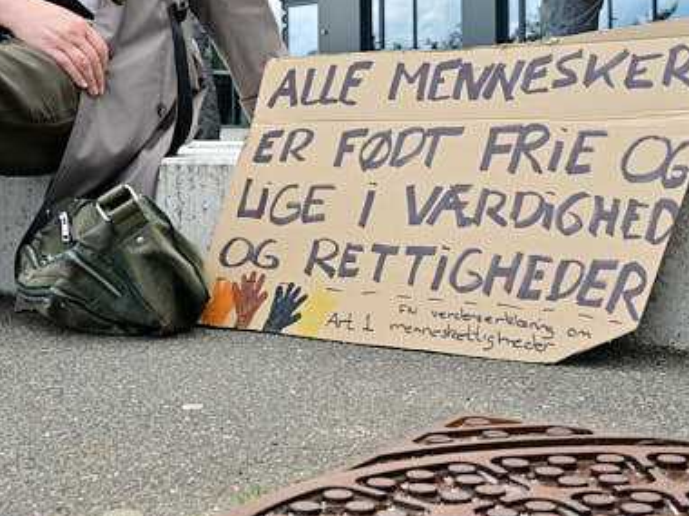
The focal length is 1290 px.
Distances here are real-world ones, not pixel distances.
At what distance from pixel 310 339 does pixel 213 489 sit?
3.77 ft

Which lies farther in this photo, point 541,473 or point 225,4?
point 225,4

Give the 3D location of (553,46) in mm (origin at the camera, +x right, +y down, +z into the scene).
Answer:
(475, -488, 3014)

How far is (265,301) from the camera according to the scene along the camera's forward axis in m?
3.00

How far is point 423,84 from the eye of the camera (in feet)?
10.3

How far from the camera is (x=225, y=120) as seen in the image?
25.0 metres

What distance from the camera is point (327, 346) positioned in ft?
9.21

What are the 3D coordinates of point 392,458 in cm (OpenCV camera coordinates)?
(6, 28, 187)

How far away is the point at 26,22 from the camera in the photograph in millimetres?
2777

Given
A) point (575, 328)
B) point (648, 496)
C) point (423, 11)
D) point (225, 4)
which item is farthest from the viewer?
point (423, 11)

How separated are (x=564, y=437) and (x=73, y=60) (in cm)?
140

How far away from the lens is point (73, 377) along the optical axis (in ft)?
7.97

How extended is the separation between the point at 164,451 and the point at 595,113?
139 centimetres

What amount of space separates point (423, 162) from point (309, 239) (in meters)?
0.32

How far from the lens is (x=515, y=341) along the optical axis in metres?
2.67

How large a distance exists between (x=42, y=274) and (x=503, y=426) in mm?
1197

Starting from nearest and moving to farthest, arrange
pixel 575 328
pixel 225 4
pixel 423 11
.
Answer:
pixel 575 328 → pixel 225 4 → pixel 423 11

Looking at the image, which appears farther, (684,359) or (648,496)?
(684,359)

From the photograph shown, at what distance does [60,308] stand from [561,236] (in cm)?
108

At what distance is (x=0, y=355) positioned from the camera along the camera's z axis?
2.63m

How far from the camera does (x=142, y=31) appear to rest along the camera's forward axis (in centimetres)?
299

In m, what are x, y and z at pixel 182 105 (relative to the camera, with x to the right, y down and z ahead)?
(-0.40, -0.38, 3.18)

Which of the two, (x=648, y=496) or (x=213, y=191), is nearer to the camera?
(x=648, y=496)
